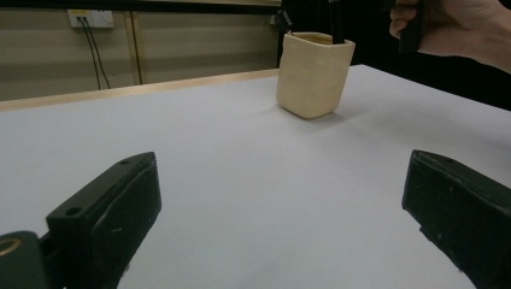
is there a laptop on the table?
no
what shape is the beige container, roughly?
squarish with rounded corners, narrower at the base
Give me the width of the cup at <313, 75>, please.
Approx. 9.6 cm
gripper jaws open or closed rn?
open
